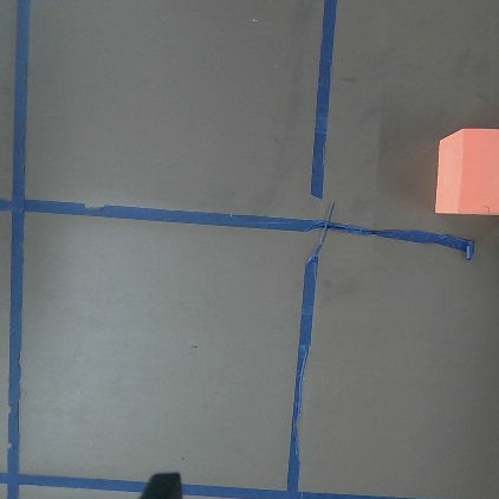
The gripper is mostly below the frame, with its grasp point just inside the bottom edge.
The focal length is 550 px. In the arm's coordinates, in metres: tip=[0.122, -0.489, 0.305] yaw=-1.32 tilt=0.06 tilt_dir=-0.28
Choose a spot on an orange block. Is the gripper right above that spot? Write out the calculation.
Orange block: pixel (490, 168)
Going straight down, the gripper lands at: (312, 333)
Gap right in the image ≈ 0.129 m
Gap up in the image ≈ 0.126 m
Image right, in the arm's axes = (cos(yaw), sin(yaw)) = (cos(-1.32), sin(-1.32)) = (0.248, -0.969)
Image up, in the arm's axes = (-sin(yaw), cos(yaw)) = (0.969, 0.248)
Move = gap right × image right + gap up × image up = 0.129 × (0.248, -0.969) + 0.126 × (0.969, 0.248) = (0.154, -0.094) m
Goal = tip + move = (0.122, -0.489) + (0.154, -0.094) = (0.276, -0.583) m
Distance to move = √(0.154² + (-0.094)²) = 0.180 m
Lined up (within 0.02 m)? 0.180 ≥ 0.02, so no
